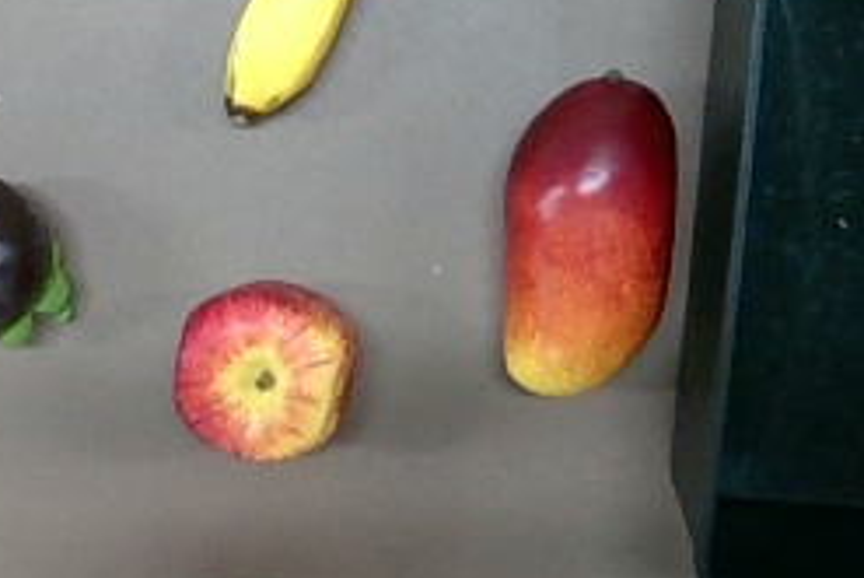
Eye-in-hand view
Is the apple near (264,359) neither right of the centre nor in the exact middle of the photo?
yes

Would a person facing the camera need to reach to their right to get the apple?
yes

